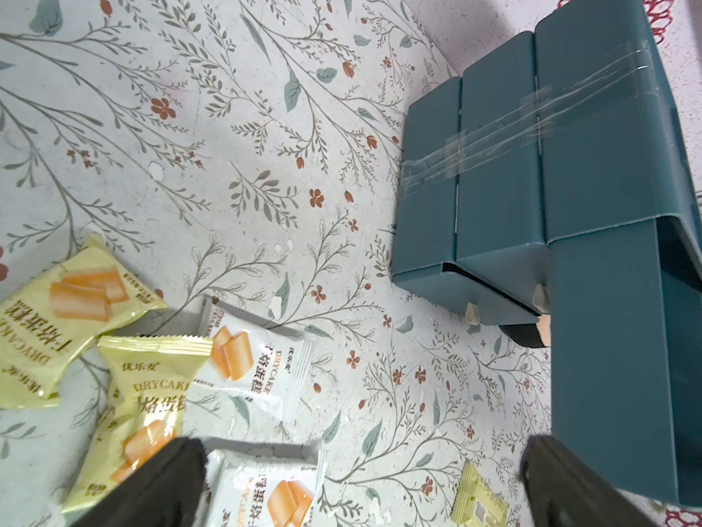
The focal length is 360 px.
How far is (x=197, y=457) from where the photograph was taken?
0.099 metres

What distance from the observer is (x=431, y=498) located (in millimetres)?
338

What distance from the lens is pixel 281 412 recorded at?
246 millimetres

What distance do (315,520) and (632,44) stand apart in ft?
1.269

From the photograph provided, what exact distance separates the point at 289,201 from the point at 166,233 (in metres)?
0.095

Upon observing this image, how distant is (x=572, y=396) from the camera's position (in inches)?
8.11

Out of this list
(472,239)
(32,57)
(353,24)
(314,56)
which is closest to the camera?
(32,57)

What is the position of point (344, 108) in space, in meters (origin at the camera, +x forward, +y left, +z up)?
(0.352, 0.006, 0.145)

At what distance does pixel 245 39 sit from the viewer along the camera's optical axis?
0.953ft

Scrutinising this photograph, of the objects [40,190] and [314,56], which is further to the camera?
[314,56]

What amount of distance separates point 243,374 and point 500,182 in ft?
0.764

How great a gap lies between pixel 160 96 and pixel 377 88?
230mm

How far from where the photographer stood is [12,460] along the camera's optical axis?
17.4 centimetres

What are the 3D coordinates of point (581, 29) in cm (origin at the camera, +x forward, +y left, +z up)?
(26.8, -18.4, 17.5)

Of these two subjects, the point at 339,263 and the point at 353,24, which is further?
the point at 353,24

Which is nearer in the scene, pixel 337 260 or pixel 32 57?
pixel 32 57

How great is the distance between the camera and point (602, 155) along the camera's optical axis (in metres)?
0.226

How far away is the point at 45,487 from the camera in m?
0.179

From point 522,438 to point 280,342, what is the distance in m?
0.378

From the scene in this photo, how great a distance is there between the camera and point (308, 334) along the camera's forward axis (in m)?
0.283

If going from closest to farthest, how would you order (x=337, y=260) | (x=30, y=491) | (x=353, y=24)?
(x=30, y=491) < (x=337, y=260) < (x=353, y=24)

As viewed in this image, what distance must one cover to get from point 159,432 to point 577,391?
22.9 cm

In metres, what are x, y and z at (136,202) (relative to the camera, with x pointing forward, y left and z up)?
(0.223, 0.128, 0.035)
